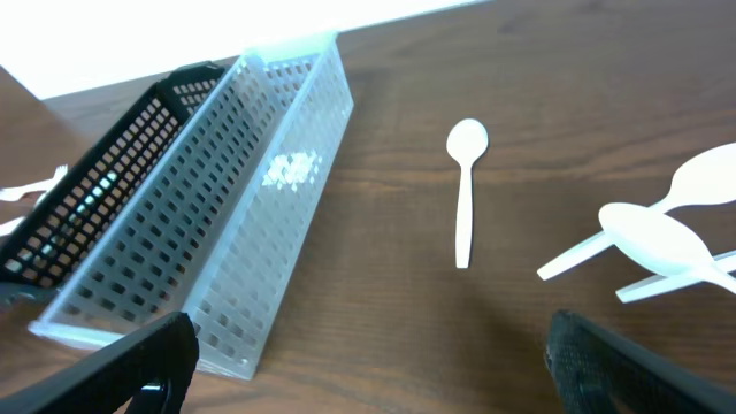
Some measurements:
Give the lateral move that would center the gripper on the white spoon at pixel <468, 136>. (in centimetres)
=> right: 9.6 cm
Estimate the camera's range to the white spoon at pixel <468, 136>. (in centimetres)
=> approximately 35.1 cm
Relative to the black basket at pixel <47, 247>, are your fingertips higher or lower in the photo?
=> lower
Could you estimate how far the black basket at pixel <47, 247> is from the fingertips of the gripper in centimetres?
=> approximately 41.6 cm
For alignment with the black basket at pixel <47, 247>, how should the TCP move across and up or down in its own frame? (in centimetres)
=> left: 31.6 cm / down: 11.9 cm
